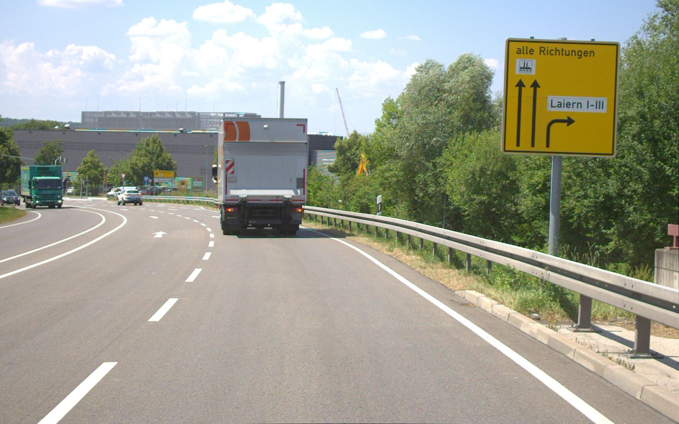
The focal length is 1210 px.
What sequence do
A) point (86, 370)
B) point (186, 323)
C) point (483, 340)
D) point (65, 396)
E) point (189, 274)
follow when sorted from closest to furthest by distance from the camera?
point (65, 396) → point (86, 370) → point (483, 340) → point (186, 323) → point (189, 274)

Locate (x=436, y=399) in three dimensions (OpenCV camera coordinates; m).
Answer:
(0.72, 1.38, 8.78)

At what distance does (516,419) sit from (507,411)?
0.18m

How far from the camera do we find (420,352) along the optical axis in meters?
11.2

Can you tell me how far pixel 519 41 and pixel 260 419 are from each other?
14.2 meters

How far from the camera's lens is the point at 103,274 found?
68.1 feet

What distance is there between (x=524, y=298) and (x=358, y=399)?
20.4ft

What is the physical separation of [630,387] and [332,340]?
12.8 feet

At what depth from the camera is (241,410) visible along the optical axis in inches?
326

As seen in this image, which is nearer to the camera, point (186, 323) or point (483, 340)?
point (483, 340)

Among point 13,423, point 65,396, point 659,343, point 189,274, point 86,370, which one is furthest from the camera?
point 189,274

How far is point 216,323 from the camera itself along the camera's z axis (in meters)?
13.7

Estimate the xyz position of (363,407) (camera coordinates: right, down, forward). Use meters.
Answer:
(0.18, 1.39, 8.48)

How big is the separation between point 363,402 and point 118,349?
11.3 feet

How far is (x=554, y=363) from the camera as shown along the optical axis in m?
10.6

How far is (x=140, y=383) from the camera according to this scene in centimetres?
942

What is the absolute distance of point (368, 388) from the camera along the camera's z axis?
922 centimetres

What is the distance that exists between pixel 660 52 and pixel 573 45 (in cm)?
1831

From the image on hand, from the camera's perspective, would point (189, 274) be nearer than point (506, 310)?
No

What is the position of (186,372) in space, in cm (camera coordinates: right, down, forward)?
(-124, 135, 997)

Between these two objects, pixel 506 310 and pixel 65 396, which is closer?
pixel 65 396

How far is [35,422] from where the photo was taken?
791 cm

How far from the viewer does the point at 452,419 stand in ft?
26.2
